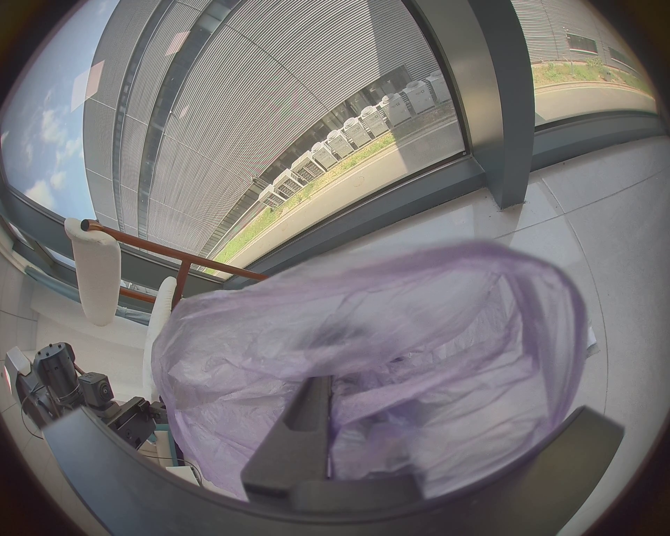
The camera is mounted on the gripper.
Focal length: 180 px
estimated depth of point [429, 120] - 29.2 centimeters
3D distance between point [470, 193] and point [434, 201] - 9.6 centimeters
point [299, 124] camera depth - 32.8 centimeters
distance between point [445, 229] and point [299, 124] - 40.8 centimeters
camera-to-point [434, 201] distance - 39.6 centimeters
estimated depth of point [309, 247] - 61.8 centimeters
